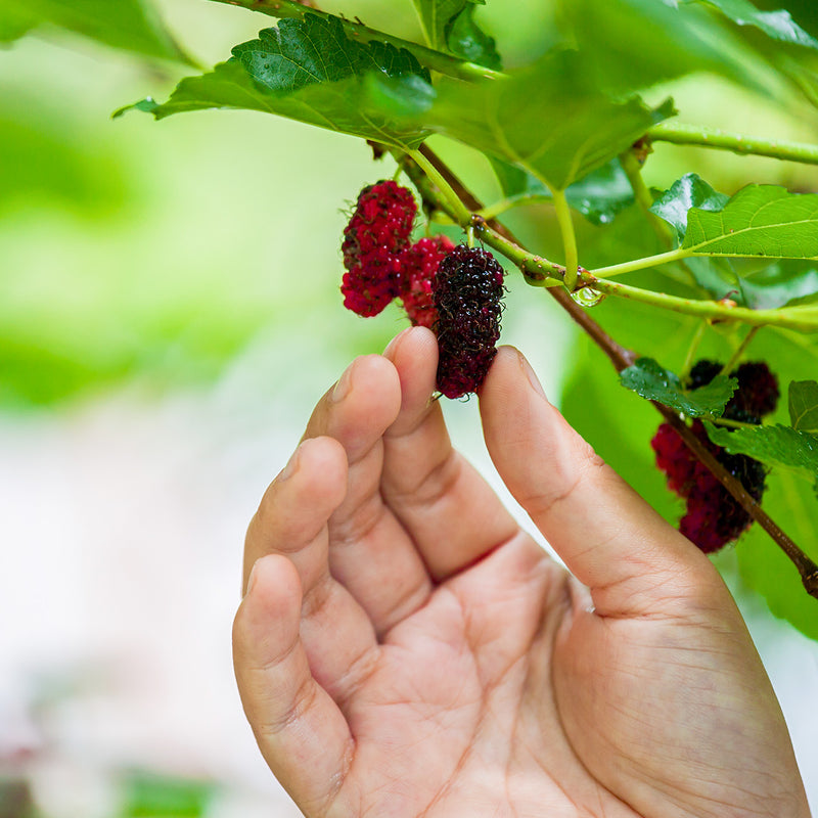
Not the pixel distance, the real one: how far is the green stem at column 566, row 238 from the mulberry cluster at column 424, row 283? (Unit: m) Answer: Approx. 0.040 m.
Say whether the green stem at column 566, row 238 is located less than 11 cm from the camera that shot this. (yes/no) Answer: No.
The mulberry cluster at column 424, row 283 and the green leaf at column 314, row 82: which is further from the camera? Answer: The mulberry cluster.
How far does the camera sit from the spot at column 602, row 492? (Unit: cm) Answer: Approx. 28.6 cm.
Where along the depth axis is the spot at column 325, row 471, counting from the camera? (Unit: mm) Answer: Approx. 271 mm.
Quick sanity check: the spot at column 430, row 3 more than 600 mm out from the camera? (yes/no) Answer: No.
